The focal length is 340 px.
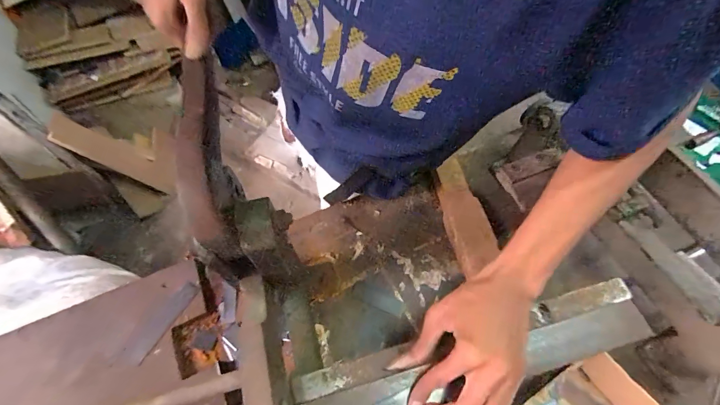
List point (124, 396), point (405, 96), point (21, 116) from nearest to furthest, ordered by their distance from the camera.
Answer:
point (405, 96)
point (124, 396)
point (21, 116)

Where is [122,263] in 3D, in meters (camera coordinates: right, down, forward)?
(-0.966, 0.248, 1.388)

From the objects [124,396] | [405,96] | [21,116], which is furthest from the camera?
[21,116]

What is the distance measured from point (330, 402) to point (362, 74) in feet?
1.00

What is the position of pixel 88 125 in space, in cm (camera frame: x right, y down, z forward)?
(-111.1, -31.5, 139.5)

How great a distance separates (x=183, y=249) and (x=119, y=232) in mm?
263

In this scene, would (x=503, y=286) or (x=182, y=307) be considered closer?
(x=503, y=286)

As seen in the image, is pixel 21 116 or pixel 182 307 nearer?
pixel 182 307

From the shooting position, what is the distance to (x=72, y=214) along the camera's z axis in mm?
1219

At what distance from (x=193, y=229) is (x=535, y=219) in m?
1.67

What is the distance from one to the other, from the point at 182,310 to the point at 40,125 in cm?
117.5

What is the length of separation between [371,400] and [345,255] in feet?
0.75

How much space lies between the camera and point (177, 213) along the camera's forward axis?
163.7cm

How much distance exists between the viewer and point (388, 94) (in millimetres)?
288

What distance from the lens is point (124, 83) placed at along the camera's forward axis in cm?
141.3

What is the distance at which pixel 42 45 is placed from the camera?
1.32m

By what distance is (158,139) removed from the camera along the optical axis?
5.545 ft

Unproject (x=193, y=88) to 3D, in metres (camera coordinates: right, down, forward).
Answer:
(-0.766, -0.524, 1.569)

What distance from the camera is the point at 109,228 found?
4.479 feet

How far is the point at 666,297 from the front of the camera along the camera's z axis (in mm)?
422

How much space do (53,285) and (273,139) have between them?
858mm

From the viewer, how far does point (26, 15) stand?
128.8 cm

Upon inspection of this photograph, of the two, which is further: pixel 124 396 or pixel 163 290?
pixel 163 290
